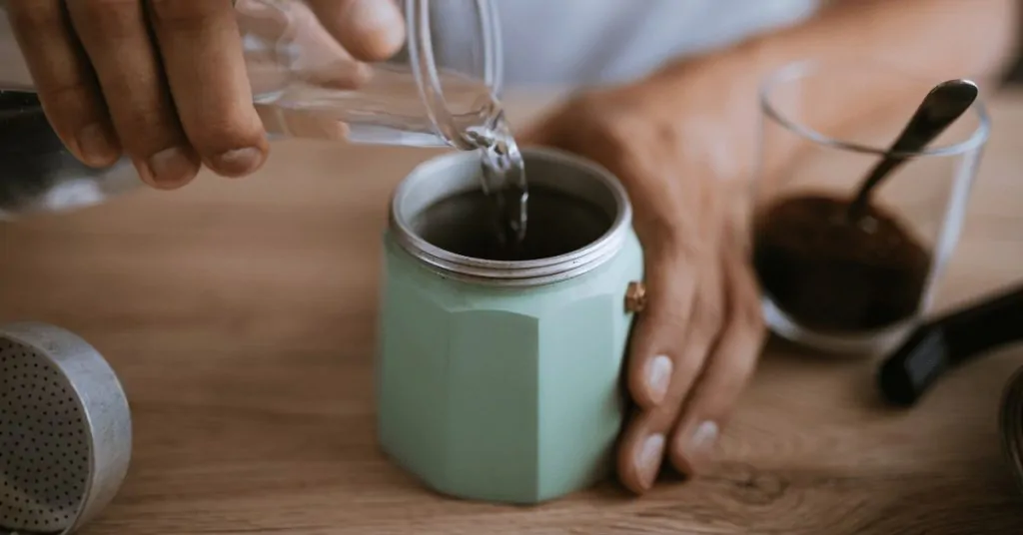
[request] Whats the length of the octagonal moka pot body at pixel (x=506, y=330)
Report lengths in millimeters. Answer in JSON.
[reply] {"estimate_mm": 106}
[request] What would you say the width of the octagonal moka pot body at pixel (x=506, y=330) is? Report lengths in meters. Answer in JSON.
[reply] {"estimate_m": 0.074}
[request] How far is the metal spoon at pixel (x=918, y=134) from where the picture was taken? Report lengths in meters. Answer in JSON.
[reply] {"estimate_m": 0.461}
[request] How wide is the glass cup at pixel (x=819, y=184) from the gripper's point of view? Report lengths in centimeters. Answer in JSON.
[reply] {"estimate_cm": 7.4}
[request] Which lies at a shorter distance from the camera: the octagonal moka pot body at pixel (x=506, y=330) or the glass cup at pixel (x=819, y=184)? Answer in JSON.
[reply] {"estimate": "octagonal moka pot body"}
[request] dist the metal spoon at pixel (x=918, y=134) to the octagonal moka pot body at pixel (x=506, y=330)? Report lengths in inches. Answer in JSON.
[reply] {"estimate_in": 5.8}
